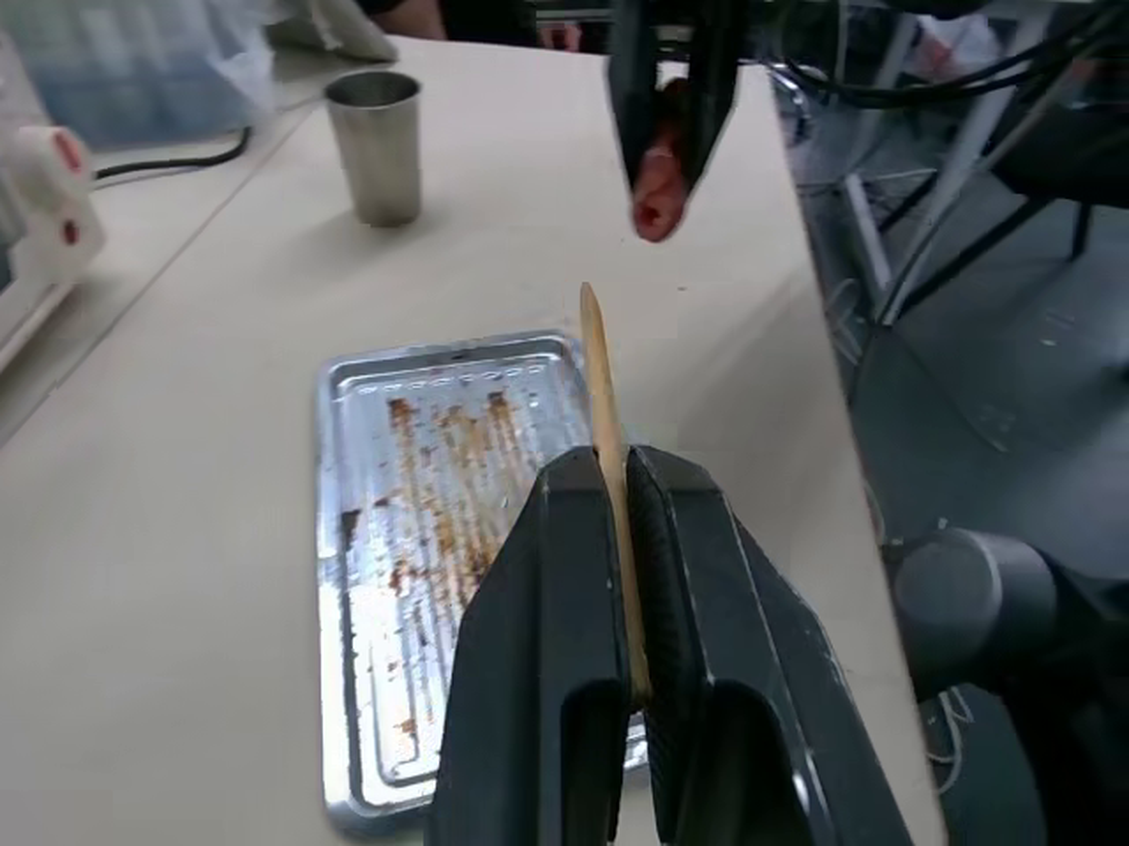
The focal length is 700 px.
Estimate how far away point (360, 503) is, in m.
0.306
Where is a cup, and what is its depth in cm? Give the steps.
Position in the image: (374, 145)
Edge pixels: (372, 71), (372, 226)
Apparent size = 226 - 71 = 155 px
Physical size ≈ 9.7 cm
Distance from the camera = focal length · physical size / apparent size = 700 · 9.7 / 155 = 43.8 cm
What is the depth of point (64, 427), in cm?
34.3
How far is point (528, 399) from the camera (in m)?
0.355
